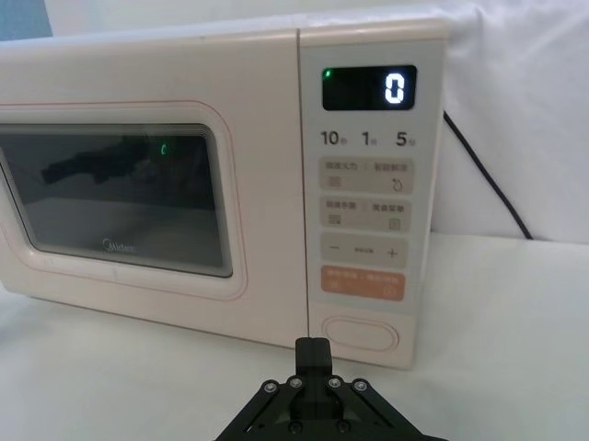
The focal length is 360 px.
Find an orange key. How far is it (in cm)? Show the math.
Pixel: (362, 283)
Endpoints: (321, 277), (404, 288)
Size in pixels = √((404 − 321)² + (288 − 277)²) = 84 px
True size ≈ 5.9 cm
Distance from the camera = focal length × true size ÷ size in pixels = 360 × 5.9 ÷ 84 = 25.3 cm
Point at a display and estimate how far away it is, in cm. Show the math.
Pixel: (369, 88)
Endpoints: (322, 88), (415, 88)
Size in pixels = 415 − 322 = 93 px
True size ≈ 5.3 cm
Distance from the camera = focal length × true size ÷ size in pixels = 360 × 5.3 ÷ 93 = 20.5 cm
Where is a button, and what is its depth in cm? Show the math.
Pixel: (360, 333)
Endpoints: (322, 327), (399, 341)
Size in pixels = √((399 − 322)² + (341 − 327)²) = 78 px
True size ≈ 5.9 cm
Distance from the camera = focal length × true size ÷ size in pixels = 360 × 5.9 ÷ 78 = 27.2 cm
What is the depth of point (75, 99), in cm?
26.9
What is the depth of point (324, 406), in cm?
14.0
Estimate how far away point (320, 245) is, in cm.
25.7
